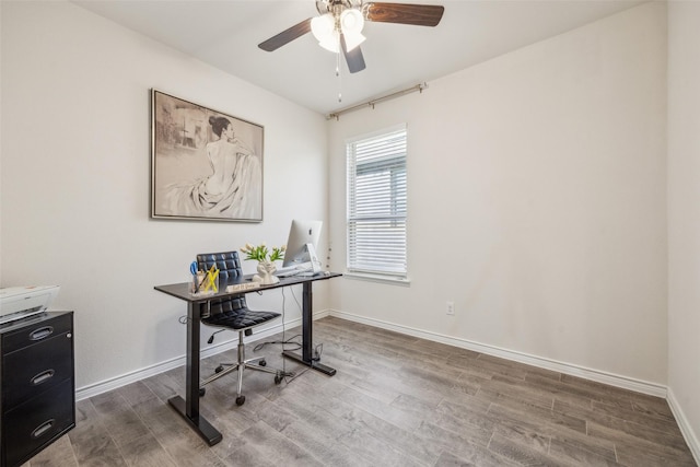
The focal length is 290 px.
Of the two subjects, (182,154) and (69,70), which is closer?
(69,70)

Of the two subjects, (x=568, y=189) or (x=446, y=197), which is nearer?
(x=568, y=189)

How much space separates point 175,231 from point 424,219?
2.41 metres

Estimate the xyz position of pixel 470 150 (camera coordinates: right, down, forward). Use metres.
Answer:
(1.18, -0.81, 2.82)

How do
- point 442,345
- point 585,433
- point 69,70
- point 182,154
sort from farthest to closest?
point 442,345
point 182,154
point 69,70
point 585,433

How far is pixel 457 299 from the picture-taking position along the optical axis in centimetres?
291

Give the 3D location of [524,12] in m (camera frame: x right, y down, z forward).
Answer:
(1.28, -1.62, 2.11)

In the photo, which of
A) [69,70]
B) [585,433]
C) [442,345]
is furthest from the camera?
[442,345]

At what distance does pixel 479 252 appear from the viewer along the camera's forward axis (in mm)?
2766

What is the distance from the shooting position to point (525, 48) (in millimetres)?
2516

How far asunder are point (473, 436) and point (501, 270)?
4.82ft

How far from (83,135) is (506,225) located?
341 centimetres

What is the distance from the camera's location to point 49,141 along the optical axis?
74.1 inches

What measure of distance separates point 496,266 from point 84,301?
3.29 metres

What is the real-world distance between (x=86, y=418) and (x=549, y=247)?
11.6 ft

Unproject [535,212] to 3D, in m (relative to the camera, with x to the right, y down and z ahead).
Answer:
(1.60, -0.18, 2.48)

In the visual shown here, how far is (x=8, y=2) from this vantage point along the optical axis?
1.75 metres

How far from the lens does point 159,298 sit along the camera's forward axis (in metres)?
2.40

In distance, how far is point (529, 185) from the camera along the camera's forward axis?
2508mm

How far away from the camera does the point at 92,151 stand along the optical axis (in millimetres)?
2051

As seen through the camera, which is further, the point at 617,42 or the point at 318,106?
the point at 318,106

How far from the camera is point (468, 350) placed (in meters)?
2.83

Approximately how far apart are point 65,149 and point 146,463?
2.00 m
